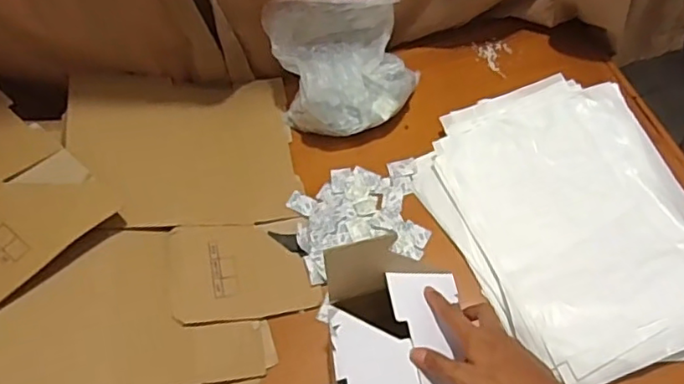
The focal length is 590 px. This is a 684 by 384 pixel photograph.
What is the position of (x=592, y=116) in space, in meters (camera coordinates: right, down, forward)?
(0.376, -0.113, 0.861)

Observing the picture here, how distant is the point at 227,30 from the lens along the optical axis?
872mm

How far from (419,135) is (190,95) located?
0.363m

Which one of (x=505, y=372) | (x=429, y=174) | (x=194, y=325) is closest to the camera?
(x=505, y=372)

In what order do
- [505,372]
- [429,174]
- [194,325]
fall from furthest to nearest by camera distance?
[429,174] > [194,325] > [505,372]

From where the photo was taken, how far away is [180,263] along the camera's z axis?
786 millimetres

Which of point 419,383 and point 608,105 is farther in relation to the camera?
point 608,105

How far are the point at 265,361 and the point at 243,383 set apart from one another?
0.036 m

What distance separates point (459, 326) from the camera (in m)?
0.585

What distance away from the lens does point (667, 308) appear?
70.0 centimetres

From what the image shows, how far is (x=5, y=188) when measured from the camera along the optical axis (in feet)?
2.533

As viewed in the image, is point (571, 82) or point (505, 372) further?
point (571, 82)

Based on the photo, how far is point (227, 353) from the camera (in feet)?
2.468

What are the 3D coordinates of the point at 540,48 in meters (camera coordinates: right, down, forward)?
(0.337, -0.245, 0.977)

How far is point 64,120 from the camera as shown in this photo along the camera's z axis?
86.1 cm

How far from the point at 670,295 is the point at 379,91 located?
0.481 metres

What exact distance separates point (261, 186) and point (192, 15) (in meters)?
0.250

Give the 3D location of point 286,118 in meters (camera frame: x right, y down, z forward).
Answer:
(-0.085, -0.117, 0.945)

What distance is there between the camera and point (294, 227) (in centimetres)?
84.1

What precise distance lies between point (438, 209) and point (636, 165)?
0.957 feet

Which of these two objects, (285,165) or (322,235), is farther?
(285,165)

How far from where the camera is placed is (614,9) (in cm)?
86.3

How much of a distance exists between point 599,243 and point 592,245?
0.010 m
